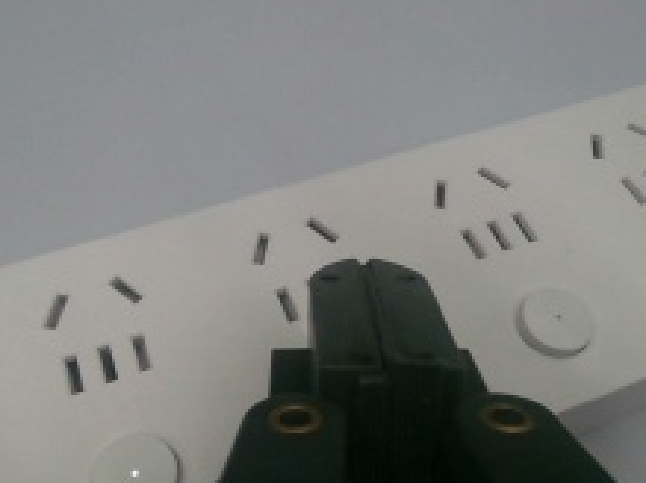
> Roughly how far is the spot at (299, 387) from the spot at (148, 466) in the actual scene, in m? Format: JSON
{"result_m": 0.040}
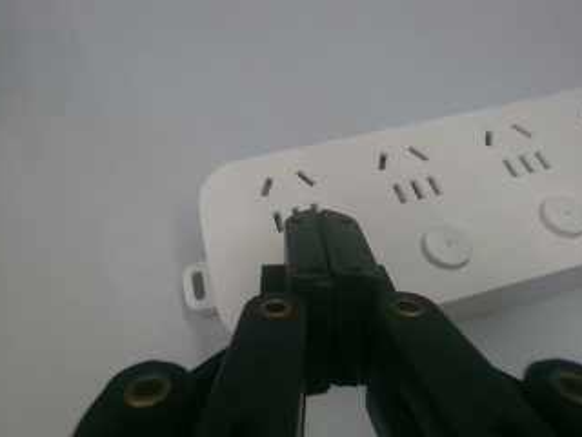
> Roughly how far is the spot at (10, 22) from the spot at (190, 365) in the actual scene, in m? Format: JSON
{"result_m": 0.233}
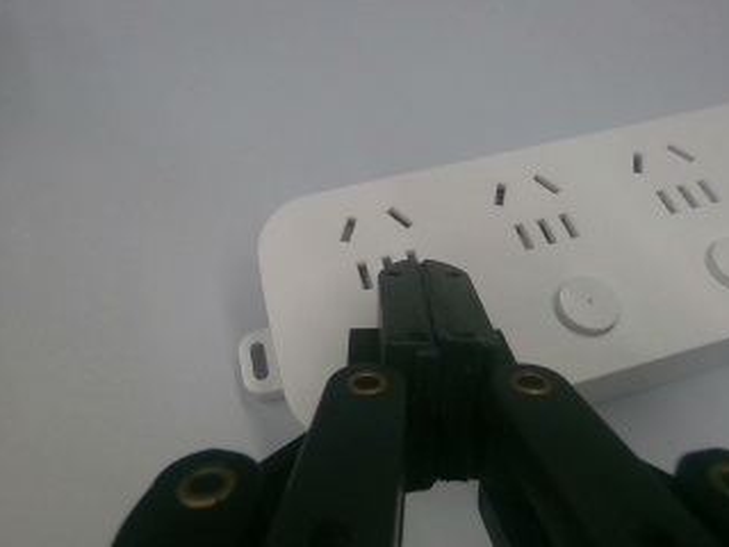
> Roughly how far is the spot at (92, 523) from the spot at (238, 343) in the actual scene, in m? Format: JSON
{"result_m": 0.057}
